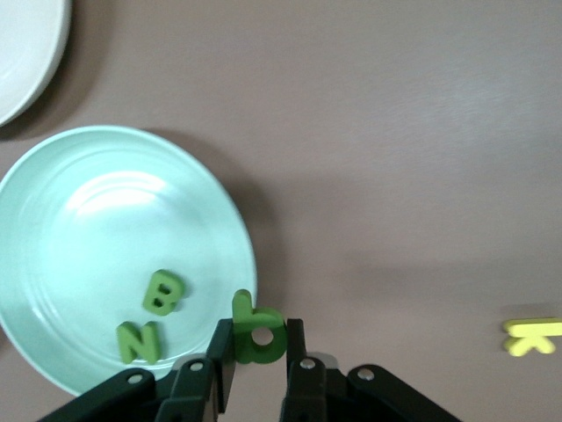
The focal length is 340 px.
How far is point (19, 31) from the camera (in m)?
0.238
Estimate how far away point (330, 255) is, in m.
0.234
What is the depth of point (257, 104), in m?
0.226
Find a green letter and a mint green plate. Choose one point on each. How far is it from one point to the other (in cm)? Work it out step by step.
Green letter: pixel (135, 343), depth ≈ 25.2 cm
Mint green plate: pixel (106, 206), depth ≈ 24.6 cm
Difference in the image plane ≈ 10.4 cm
Depth difference = 25.2 - 24.6 = 0.6 cm
Straight-line distance = √(difference in the image plane² + depth difference²) = √(10.4² + 0.6²) = 10.4 cm
